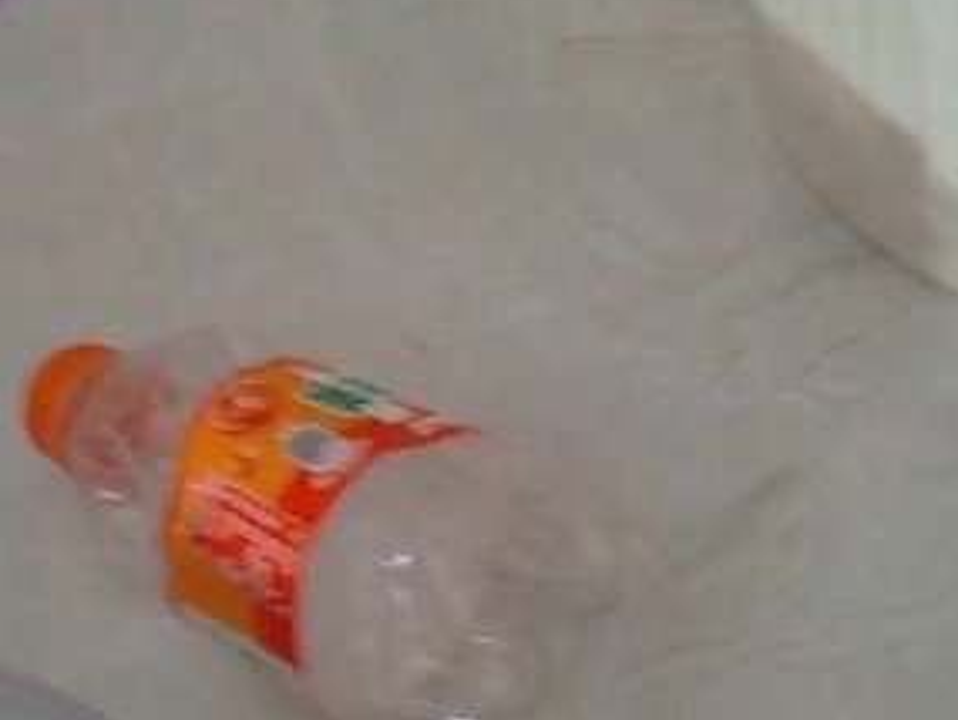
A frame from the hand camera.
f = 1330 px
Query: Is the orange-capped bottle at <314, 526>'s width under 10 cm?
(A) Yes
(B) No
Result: A
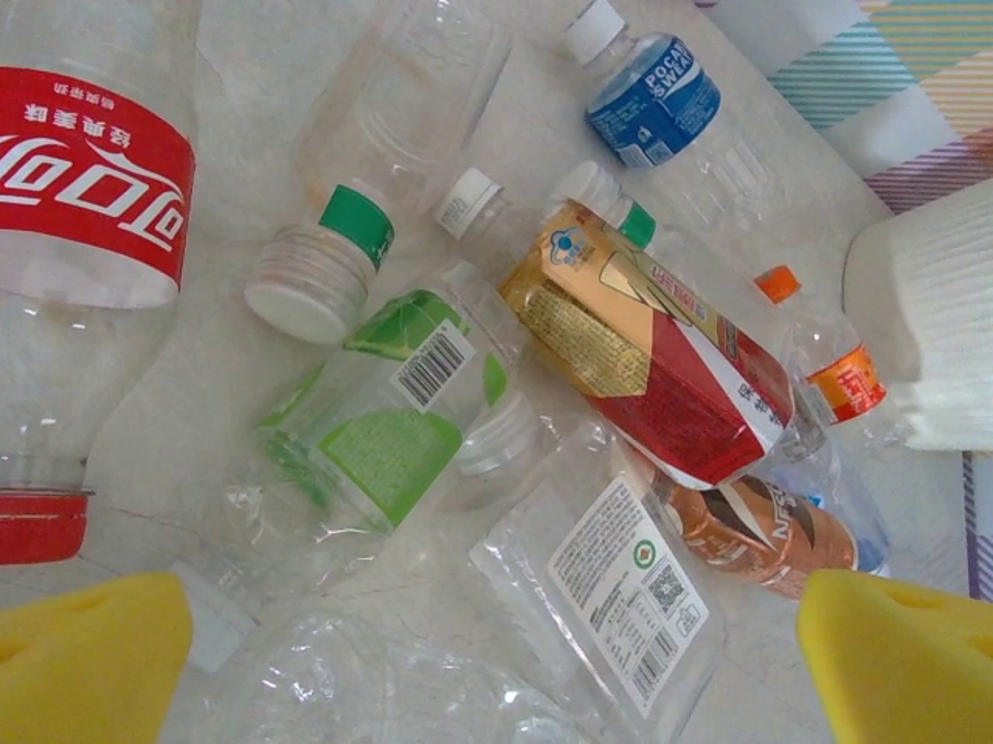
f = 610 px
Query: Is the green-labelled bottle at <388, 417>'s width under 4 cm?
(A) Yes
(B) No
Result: B
